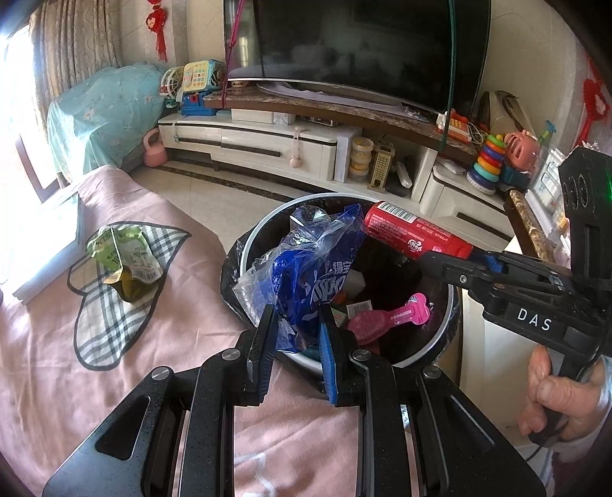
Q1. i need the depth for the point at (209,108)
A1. ~41.1 inches

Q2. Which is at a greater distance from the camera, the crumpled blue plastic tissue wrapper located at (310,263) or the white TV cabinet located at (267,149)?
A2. the white TV cabinet

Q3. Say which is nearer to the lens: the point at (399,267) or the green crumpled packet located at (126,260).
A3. the green crumpled packet located at (126,260)

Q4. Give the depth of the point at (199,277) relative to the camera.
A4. ~8.3 inches

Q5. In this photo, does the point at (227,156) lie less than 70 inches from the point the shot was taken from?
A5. yes

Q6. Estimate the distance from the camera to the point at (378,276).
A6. ~12.1 inches

